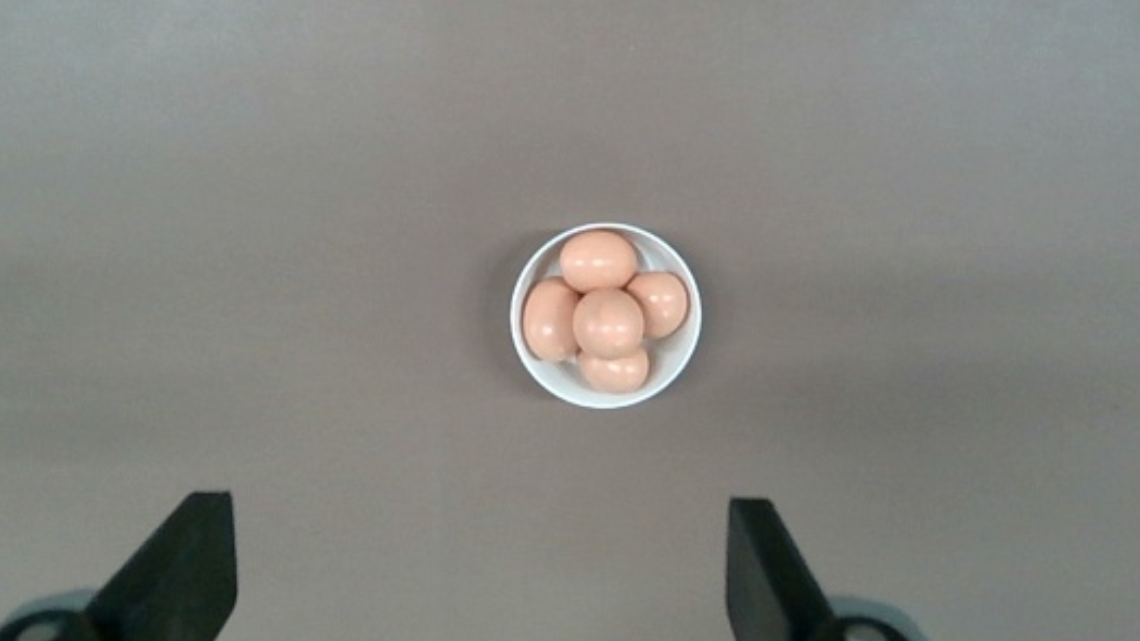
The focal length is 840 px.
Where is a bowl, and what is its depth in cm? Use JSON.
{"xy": [672, 353], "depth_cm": 53.3}
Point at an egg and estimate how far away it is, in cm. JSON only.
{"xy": [598, 259], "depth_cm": 51.7}
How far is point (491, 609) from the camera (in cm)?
59.4
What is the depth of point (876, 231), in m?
0.56
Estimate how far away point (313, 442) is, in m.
0.58
